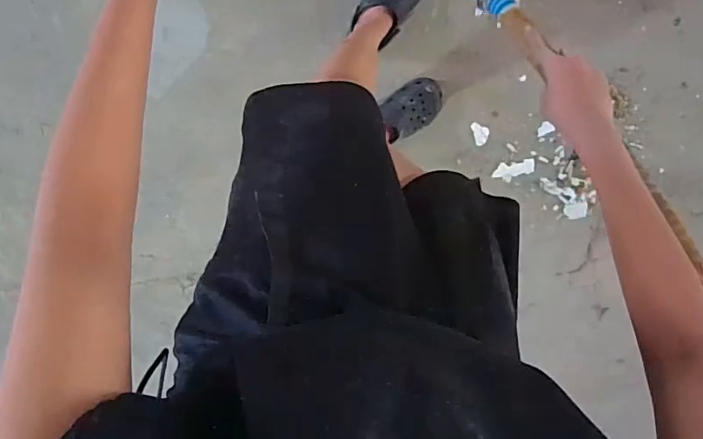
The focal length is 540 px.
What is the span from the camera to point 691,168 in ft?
3.85

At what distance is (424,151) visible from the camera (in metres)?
1.16

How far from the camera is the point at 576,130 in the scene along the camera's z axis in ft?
1.46

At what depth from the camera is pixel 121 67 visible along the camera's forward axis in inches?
12.08

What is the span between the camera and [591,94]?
435mm

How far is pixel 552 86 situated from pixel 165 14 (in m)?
0.84

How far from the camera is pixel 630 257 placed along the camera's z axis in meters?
0.38

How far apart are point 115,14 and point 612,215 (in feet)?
1.33

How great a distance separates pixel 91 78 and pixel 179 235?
1.09 meters

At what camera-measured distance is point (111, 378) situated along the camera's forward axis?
0.22 metres

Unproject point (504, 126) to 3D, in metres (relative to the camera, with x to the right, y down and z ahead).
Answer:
(0.345, -0.208, 1.161)

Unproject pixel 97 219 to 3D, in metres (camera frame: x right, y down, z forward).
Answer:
(-0.143, 0.002, 0.277)

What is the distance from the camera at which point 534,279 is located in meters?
1.45

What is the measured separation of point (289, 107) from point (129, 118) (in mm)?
330

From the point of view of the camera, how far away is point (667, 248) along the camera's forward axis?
357mm

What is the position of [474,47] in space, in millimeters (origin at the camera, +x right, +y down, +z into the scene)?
(253, -353, 1041)

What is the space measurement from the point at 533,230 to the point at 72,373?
1287mm
